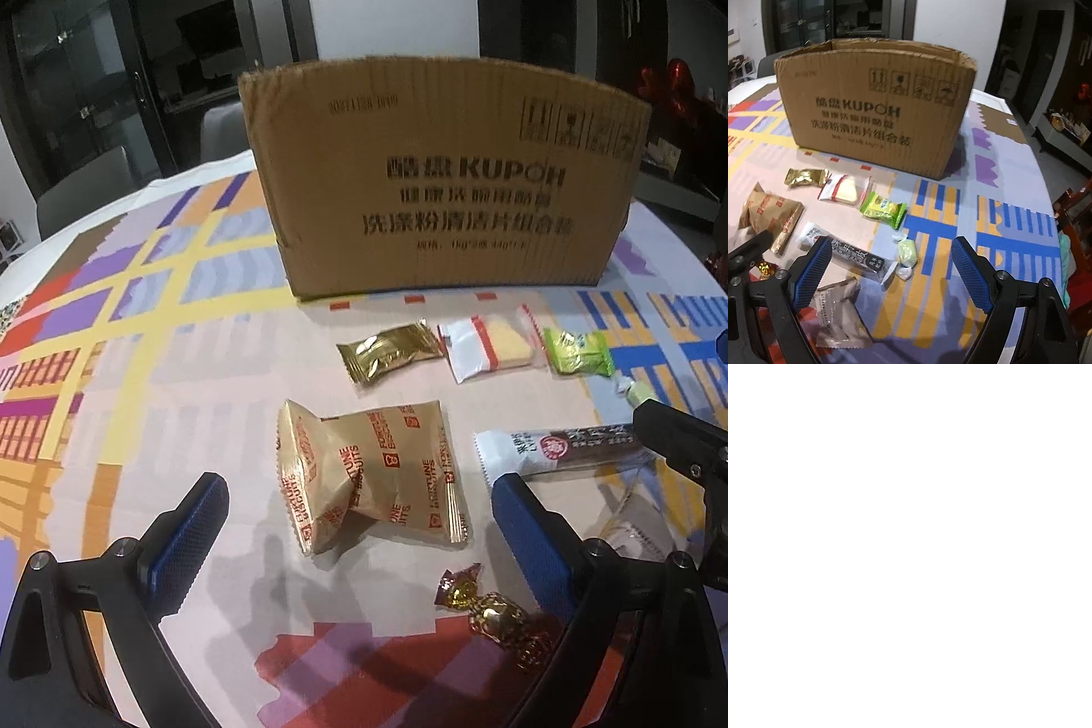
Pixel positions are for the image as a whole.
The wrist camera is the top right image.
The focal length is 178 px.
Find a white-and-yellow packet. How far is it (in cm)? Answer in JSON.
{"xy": [845, 189], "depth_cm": 20.3}
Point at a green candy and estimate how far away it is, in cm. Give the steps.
Pixel: (883, 209)
Edge pixels: (864, 200), (903, 218)
Apparent size = sqrt((903 - 864)^2 + (218 - 200)^2) = 43 px
True size ≈ 4.8 cm
Depth = focal length * true size / apparent size = 178 * 4.8 / 43 = 19.9 cm
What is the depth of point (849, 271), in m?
0.157
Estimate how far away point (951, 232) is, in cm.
18.7
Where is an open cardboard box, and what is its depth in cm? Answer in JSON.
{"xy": [877, 105], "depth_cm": 16.5}
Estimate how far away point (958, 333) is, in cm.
11.9
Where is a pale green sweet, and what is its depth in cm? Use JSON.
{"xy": [908, 251], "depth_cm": 16.4}
